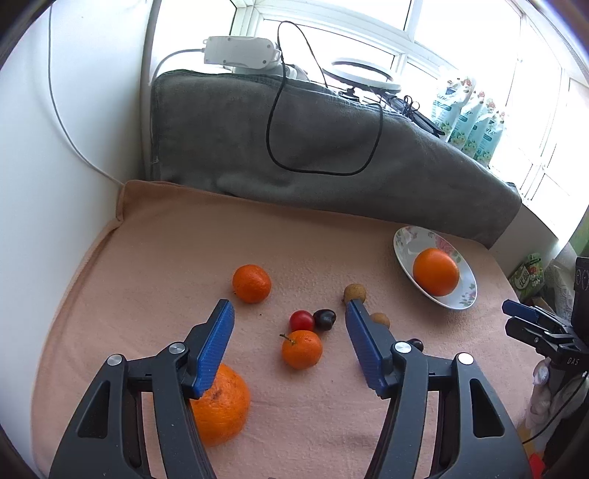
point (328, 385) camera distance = 180 millimeters
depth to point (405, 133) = 282 millimeters
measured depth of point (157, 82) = 221 millimeters
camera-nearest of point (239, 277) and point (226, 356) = point (226, 356)
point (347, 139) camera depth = 288 millimeters
